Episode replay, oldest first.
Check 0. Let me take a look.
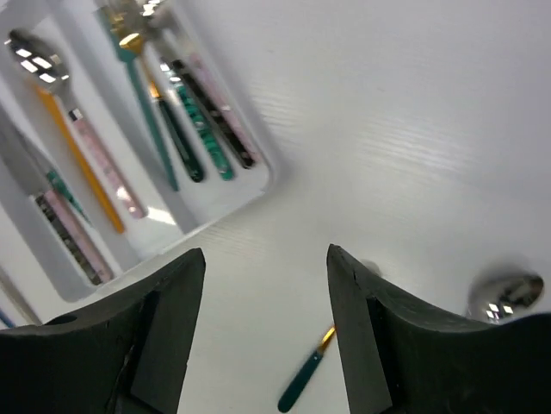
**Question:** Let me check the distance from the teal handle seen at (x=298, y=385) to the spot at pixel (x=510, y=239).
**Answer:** Straight line: 24.6 cm.

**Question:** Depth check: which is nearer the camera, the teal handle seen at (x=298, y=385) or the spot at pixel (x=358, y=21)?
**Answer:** the spot at pixel (x=358, y=21)

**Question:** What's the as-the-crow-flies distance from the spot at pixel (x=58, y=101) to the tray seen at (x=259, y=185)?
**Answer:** Just about 22.3 cm.

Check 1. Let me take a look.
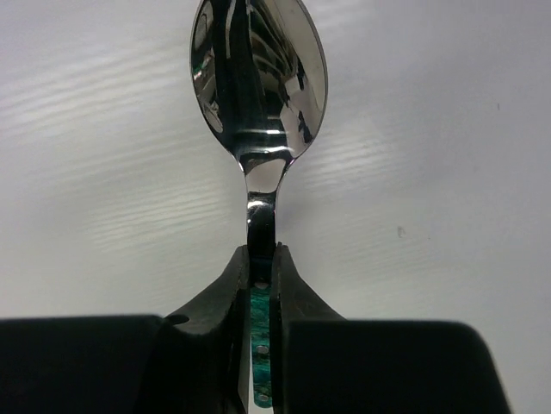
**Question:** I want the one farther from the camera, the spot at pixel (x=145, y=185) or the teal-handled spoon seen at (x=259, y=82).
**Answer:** The more distant is the spot at pixel (x=145, y=185).

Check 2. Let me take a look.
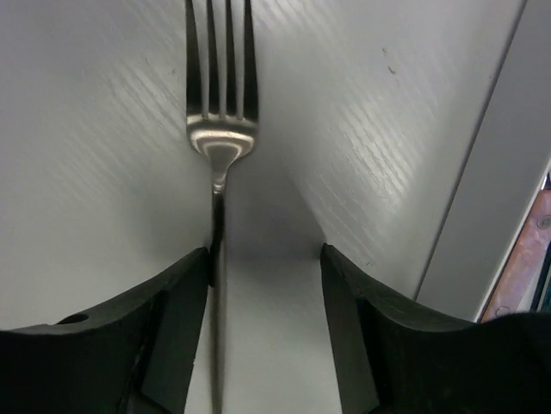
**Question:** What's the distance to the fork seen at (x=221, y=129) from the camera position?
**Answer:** 12.3 cm.

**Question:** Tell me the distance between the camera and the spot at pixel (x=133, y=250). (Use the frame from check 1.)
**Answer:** It's roughly 18.2 cm from the lens.

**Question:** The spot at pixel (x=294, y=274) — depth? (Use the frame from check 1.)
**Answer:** 10.8 cm or so.

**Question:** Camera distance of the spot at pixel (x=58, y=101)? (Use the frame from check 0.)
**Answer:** It's 34.0 cm away.

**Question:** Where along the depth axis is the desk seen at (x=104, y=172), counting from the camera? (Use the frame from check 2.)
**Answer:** It's roughly 13.3 cm from the lens.

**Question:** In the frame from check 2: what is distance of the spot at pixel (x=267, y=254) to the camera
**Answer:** Somewhere near 15.0 cm.

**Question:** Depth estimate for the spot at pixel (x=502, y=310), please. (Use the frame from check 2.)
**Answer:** About 15.4 cm from the camera.

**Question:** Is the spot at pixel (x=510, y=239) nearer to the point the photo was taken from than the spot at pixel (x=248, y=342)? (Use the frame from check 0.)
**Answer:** Yep

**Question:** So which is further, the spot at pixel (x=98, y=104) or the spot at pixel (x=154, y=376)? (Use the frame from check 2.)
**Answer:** That would be the spot at pixel (x=98, y=104).

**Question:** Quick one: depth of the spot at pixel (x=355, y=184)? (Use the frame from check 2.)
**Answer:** I'd say 13.7 cm.

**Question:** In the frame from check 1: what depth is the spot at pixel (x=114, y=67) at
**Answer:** Roughly 14.1 cm from the viewpoint.

